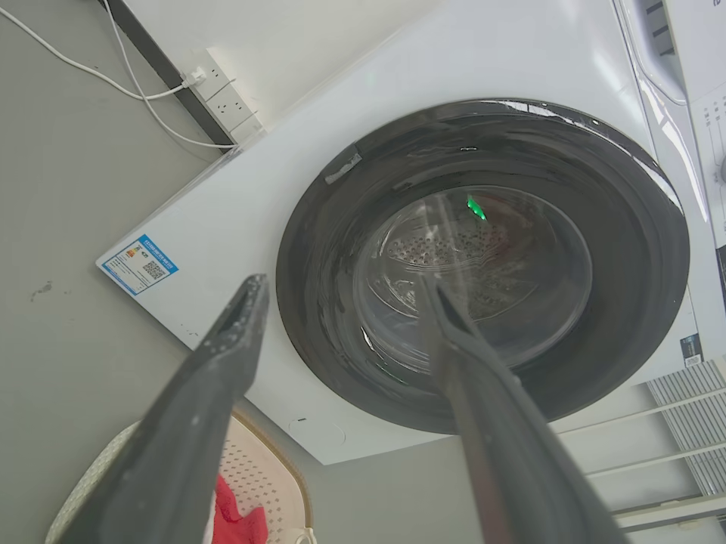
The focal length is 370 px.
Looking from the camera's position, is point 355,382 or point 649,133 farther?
point 355,382

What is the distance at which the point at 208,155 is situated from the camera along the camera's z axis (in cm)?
99.8

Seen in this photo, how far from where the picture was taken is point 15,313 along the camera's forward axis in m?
0.47

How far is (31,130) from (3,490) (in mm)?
559

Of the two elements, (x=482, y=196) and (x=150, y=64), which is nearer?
(x=482, y=196)

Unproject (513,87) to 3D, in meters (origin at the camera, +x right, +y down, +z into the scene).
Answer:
(0.148, -0.182, 0.360)

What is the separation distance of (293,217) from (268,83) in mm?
716

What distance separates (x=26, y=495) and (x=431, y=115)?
2.029ft

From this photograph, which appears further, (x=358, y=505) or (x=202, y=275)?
(x=358, y=505)

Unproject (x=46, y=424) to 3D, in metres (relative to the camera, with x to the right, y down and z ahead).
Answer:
(-0.402, 0.195, 0.449)

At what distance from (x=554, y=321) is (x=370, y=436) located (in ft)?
1.38

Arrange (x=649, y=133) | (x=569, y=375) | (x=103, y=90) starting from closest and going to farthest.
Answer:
1. (x=649, y=133)
2. (x=569, y=375)
3. (x=103, y=90)

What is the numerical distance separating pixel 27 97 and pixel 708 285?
111.8 centimetres

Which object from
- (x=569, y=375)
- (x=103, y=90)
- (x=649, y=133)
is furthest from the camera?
(x=103, y=90)

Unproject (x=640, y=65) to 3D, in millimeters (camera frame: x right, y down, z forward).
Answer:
(270, -201, 351)

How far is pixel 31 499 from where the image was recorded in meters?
0.40

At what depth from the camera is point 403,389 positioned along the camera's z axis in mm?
584

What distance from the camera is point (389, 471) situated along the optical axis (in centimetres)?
106.7

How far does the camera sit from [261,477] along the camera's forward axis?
1.900 feet

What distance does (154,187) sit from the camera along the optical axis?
78.1 centimetres

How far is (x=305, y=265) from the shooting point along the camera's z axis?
472mm

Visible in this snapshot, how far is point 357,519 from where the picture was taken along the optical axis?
87.0 cm

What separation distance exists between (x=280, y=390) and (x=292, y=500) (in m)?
0.18
